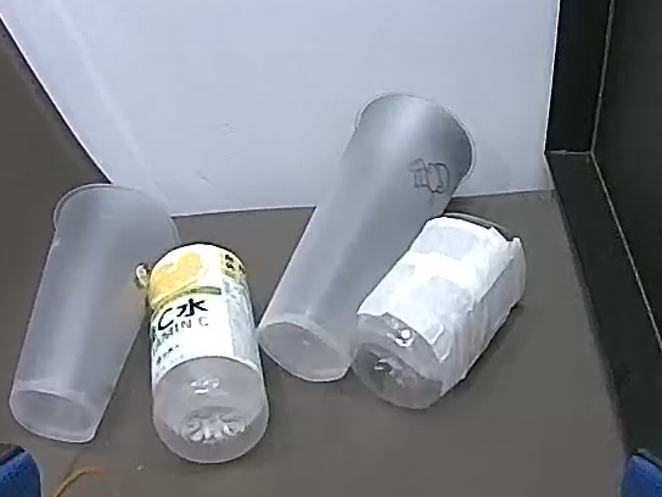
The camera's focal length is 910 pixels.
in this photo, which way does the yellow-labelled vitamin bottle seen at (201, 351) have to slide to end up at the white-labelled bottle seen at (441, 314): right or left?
Right.
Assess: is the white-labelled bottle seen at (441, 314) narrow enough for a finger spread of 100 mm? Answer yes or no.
Yes.
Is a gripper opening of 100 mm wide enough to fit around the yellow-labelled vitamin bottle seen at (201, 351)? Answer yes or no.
Yes.
